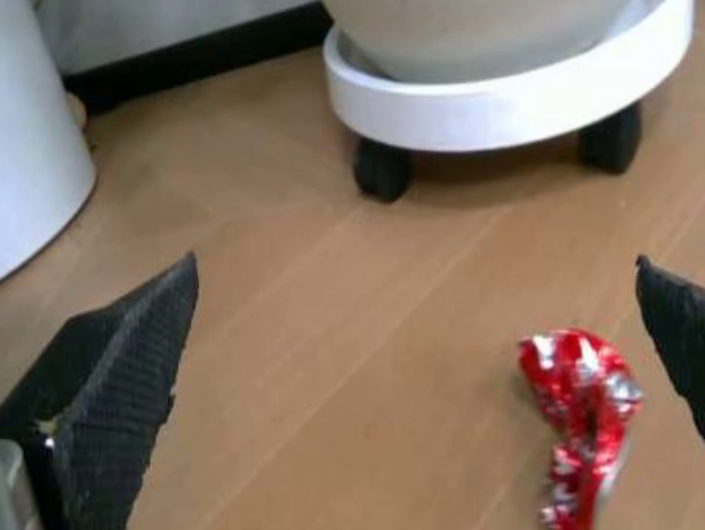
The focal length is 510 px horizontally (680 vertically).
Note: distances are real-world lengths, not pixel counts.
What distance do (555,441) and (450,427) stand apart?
71mm

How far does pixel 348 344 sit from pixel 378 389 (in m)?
0.052

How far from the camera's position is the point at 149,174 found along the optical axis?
0.773 meters

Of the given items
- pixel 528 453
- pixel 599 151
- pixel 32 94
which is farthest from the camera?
pixel 32 94

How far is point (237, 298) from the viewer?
0.518 metres

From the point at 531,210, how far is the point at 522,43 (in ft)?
0.407

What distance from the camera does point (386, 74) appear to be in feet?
1.773

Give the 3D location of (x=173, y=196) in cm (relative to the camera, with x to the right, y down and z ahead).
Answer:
(-24.6, -7.0, 70.1)

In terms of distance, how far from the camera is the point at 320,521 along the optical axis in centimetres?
33.9

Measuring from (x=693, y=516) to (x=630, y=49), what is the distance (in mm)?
296

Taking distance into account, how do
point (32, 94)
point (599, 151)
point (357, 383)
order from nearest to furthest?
1. point (357, 383)
2. point (599, 151)
3. point (32, 94)

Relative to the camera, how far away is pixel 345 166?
0.639m

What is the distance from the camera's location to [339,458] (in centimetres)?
36.7

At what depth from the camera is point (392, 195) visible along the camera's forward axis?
0.555 meters

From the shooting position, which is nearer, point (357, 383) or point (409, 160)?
point (357, 383)

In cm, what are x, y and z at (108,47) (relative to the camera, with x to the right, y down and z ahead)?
(-47.8, -32.0, 100.2)

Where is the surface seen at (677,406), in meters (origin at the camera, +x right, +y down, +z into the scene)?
(0.215, 0.070, 0.326)

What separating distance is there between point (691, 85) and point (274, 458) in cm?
54.9

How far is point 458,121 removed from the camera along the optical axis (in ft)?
1.499

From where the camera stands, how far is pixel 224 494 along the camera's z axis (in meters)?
0.372

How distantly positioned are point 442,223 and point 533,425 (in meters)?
0.206

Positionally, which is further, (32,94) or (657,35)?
(32,94)

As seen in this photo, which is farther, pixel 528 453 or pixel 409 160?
pixel 409 160
